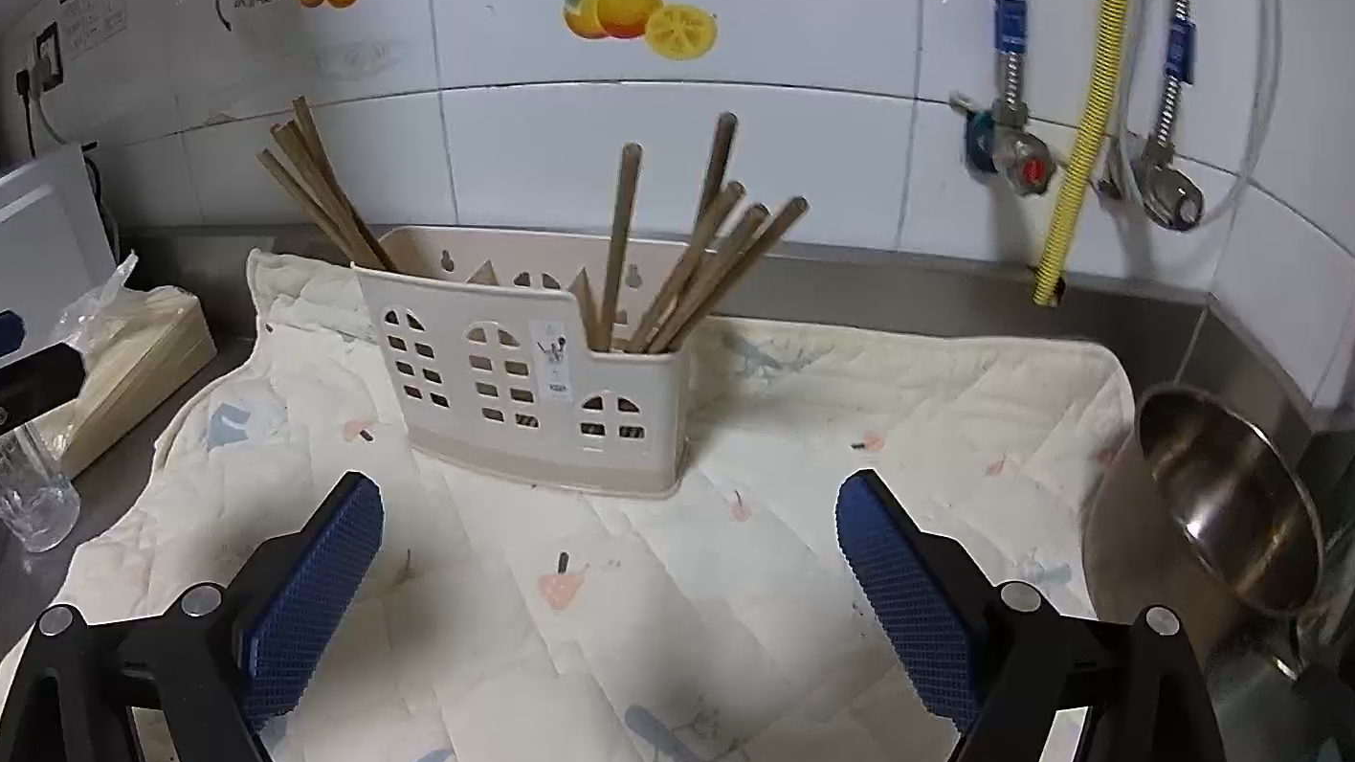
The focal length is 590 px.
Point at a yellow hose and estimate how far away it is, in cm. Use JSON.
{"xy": [1082, 163], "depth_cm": 29.0}
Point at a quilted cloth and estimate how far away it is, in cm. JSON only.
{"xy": [561, 699], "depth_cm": 23.5}
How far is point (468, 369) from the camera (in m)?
0.331
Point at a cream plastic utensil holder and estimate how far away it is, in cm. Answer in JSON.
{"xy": [498, 379], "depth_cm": 32.7}
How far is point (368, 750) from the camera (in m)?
0.205
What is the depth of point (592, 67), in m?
0.369
